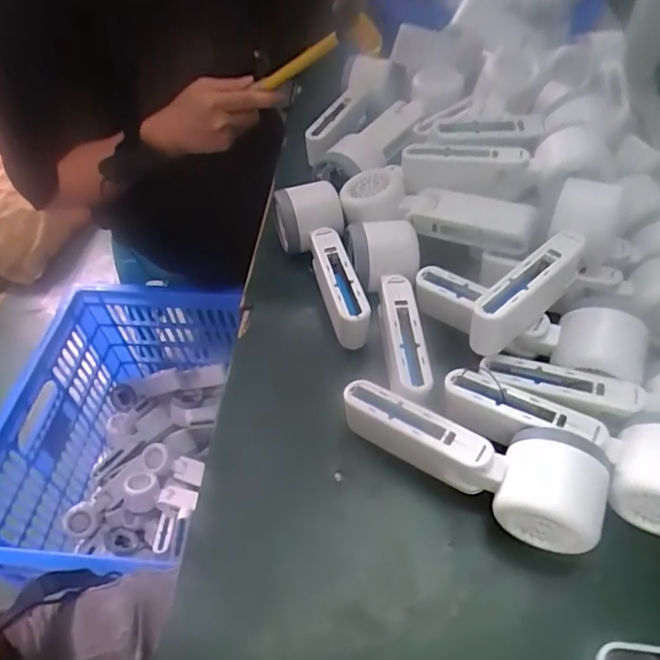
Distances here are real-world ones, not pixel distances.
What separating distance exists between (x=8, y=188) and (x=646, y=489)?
1.371m

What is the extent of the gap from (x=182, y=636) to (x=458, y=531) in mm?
176

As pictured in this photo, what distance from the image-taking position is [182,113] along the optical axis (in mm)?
534

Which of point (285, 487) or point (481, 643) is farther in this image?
point (285, 487)

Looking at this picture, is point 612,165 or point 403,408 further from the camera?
point 612,165

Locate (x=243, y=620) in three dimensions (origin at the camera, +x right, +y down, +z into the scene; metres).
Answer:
(-0.051, 0.172, 0.318)

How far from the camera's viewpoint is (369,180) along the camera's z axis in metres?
0.468

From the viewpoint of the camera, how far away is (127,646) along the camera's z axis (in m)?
0.419

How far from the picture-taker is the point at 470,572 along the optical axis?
321 millimetres

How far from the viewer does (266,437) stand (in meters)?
0.375

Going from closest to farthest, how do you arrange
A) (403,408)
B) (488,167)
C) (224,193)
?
(403,408) → (488,167) → (224,193)

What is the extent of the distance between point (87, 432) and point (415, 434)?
800mm

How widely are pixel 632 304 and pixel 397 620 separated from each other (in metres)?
0.268

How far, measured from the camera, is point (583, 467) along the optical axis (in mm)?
304

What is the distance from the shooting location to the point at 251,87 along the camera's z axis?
1.749ft

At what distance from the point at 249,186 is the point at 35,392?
45.0cm

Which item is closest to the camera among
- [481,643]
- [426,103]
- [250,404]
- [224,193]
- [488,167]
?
[481,643]

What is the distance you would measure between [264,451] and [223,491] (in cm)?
3.7

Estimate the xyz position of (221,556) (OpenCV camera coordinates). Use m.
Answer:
(-0.068, 0.142, 0.337)

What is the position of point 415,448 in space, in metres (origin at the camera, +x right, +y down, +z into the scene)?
(0.054, 0.076, 0.342)

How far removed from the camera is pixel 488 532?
0.337 m

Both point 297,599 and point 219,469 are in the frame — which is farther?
point 219,469

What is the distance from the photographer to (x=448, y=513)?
346 mm
